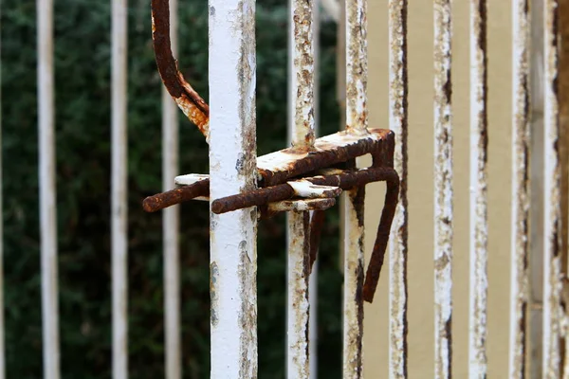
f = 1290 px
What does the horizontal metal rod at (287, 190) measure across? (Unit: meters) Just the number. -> 0.013
